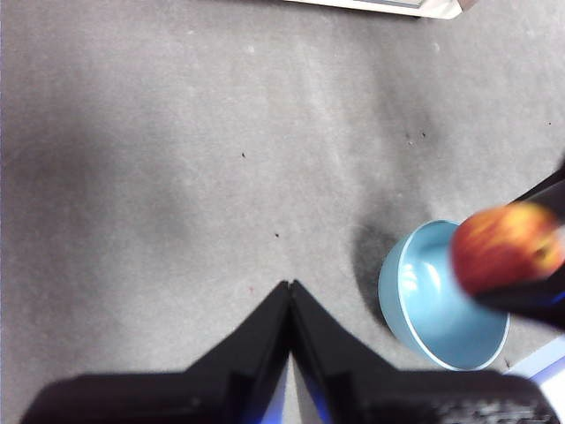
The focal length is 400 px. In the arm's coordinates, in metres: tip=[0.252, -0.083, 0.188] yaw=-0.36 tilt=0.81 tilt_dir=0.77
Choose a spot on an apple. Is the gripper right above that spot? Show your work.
Apple: at (508, 245)
Where the gripper would land: (185, 338)
Offset right in the image ≈ 0.137 m
Offset up in the image ≈ 0.042 m
Image right, in the arm's axes = (cos(yaw), sin(yaw)) = (cos(-0.36), sin(-0.36)) = (0.936, -0.352)
Image up, in the arm's axes = (-sin(yaw), cos(yaw)) = (0.352, 0.936)
Move = offset right × image right + offset up × image up = 0.137 × (0.936, -0.352) + 0.042 × (0.352, 0.936) = (0.143, -0.009) m
New position = tip + move = (0.252, -0.083) + (0.143, -0.009) = (0.395, -0.092) m
Length of the move = √(0.143² + (-0.009)²) = 0.143 m
Lined up (within 0.02 m)? 0.143 ≥ 0.02, so no
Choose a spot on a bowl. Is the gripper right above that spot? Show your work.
Bowl: at (433, 317)
Where the gripper would land: (185, 338)
Offset right in the image ≈ 0.225 m
Offset up in the image ≈ 0.023 m
Image right, in the arm's axes = (cos(yaw), sin(yaw)) = (cos(-0.36), sin(-0.36)) = (0.936, -0.352)
Image up, in the arm's axes = (-sin(yaw), cos(yaw)) = (0.352, 0.936)
Move = offset right × image right + offset up × image up = 0.225 × (0.936, -0.352) + 0.023 × (0.352, 0.936) = (0.219, -0.058) m
New position = tip + move = (0.252, -0.083) + (0.219, -0.058) = (0.471, -0.141) m
Length of the move = √(0.219² + (-0.058)²) = 0.227 m
Lined up (within 0.02 m)? 0.227 ≥ 0.02, so no
